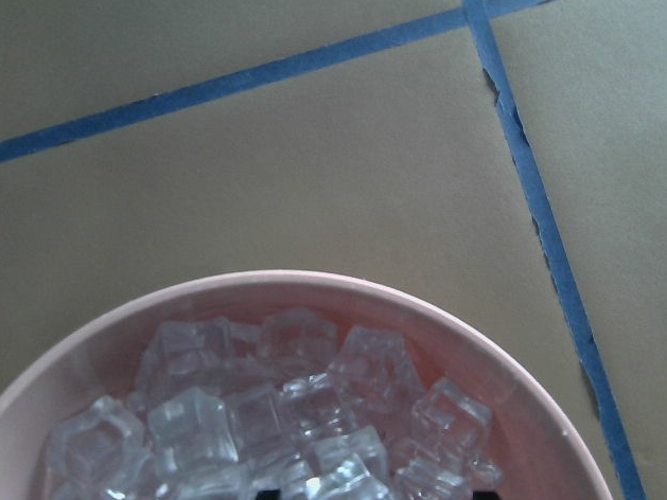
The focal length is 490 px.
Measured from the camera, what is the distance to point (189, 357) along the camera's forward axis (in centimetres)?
17.4

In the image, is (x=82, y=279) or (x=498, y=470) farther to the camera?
(x=82, y=279)

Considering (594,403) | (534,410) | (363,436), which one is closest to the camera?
(534,410)

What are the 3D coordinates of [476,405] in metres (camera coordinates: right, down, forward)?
(0.053, 0.058, 0.182)

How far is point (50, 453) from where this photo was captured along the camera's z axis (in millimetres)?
170

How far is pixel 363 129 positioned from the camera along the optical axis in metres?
0.241

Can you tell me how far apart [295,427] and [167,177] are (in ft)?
0.441

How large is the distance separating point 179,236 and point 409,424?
0.137m

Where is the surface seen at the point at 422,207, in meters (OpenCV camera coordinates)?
(0.043, -0.021, 0.239)

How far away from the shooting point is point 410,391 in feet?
0.607

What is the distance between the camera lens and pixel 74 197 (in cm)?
23.8

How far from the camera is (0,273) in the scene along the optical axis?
236 mm

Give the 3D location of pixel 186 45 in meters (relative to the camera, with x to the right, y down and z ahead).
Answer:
(-0.073, -0.102, 0.243)

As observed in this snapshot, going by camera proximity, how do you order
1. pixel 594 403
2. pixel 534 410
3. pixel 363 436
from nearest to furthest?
pixel 534 410 → pixel 363 436 → pixel 594 403

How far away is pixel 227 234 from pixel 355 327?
87mm

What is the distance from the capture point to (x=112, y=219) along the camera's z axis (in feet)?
0.779

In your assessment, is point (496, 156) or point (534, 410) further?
point (496, 156)

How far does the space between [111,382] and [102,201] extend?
0.099 m

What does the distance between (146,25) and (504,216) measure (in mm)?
200

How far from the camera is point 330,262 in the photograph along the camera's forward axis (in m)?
0.238

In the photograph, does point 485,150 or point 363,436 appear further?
point 485,150

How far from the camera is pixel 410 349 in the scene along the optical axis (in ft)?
0.602

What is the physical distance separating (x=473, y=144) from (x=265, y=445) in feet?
0.547
